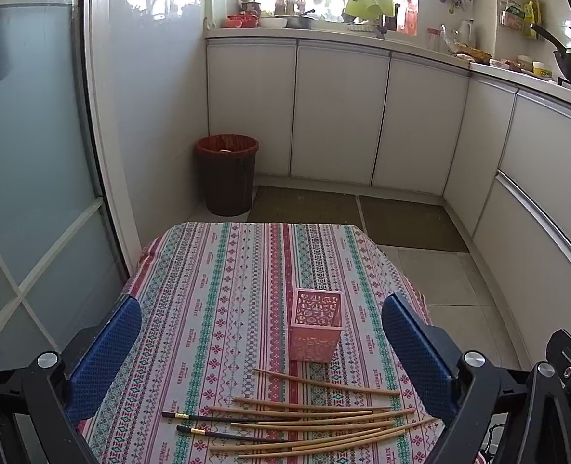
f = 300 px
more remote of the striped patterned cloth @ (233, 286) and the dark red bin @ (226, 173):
the dark red bin
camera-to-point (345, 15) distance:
1.407 m
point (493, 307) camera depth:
0.885 m
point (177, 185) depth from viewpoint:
1.068 m
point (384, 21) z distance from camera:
1.335 m
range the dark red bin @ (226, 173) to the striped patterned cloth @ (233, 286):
0.668 m
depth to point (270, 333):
0.503 m
